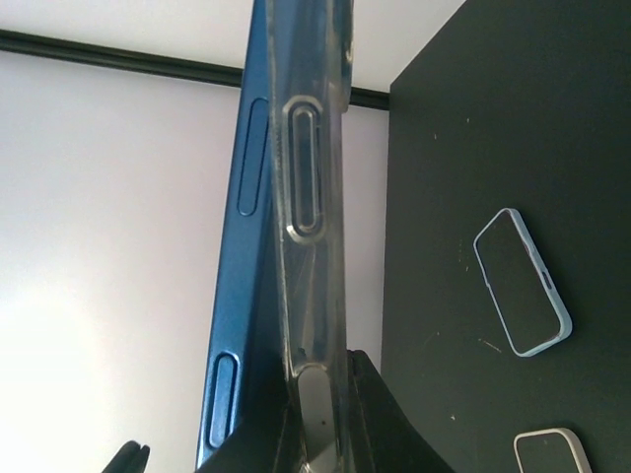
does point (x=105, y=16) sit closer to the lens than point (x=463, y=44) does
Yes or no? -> No
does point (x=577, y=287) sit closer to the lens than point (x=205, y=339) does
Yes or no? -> Yes
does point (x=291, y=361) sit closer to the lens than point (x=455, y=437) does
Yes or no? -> Yes
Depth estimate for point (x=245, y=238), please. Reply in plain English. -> 70mm or so.
